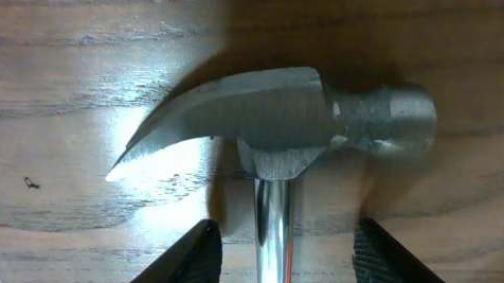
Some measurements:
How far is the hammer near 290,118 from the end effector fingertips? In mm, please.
46
